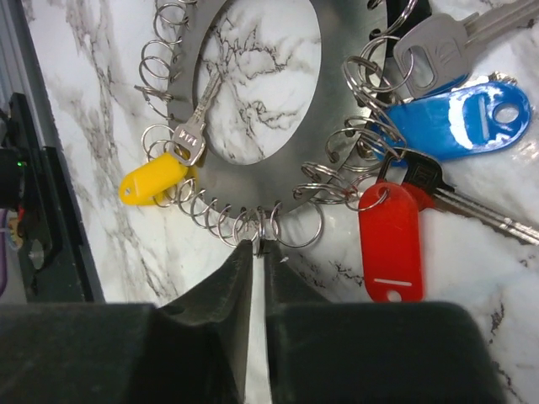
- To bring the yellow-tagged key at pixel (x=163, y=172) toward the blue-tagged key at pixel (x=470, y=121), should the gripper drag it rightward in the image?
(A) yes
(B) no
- (A) yes
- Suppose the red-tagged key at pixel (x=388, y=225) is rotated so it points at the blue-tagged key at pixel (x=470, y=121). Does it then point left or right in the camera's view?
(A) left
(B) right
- (B) right
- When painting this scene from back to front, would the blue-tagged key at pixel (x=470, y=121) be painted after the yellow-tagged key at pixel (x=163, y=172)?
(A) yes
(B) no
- (A) yes
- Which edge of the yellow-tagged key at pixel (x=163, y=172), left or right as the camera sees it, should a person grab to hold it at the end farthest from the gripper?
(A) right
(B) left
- (B) left
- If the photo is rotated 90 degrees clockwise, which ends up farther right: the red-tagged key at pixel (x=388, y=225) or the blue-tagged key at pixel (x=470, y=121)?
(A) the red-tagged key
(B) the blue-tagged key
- (B) the blue-tagged key
